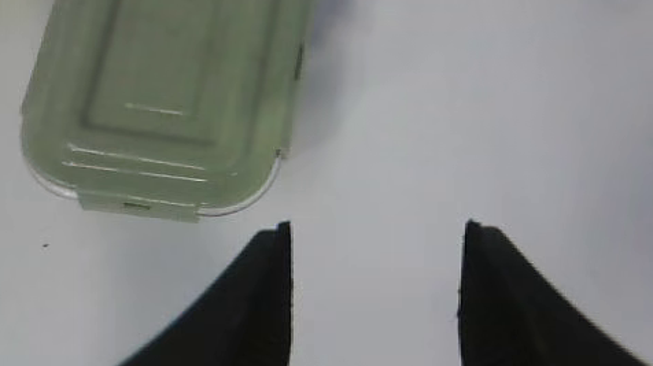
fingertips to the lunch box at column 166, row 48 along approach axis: 17 cm
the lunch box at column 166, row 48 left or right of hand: Left
